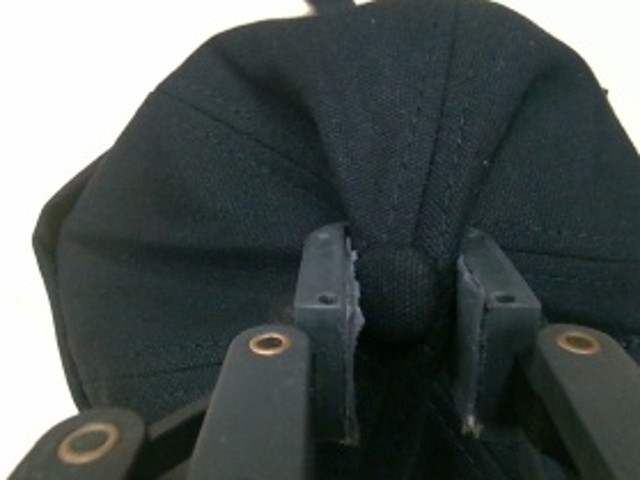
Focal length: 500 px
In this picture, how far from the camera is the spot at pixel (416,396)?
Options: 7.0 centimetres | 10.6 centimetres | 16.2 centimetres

10.6 centimetres

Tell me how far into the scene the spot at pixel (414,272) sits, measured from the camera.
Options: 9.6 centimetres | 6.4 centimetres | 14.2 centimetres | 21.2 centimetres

9.6 centimetres

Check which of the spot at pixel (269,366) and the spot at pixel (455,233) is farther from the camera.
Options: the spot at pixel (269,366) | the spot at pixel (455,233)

the spot at pixel (455,233)

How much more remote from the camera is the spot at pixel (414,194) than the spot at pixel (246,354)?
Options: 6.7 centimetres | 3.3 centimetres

3.3 centimetres

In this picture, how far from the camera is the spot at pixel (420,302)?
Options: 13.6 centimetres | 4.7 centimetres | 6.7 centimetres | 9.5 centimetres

9.5 centimetres

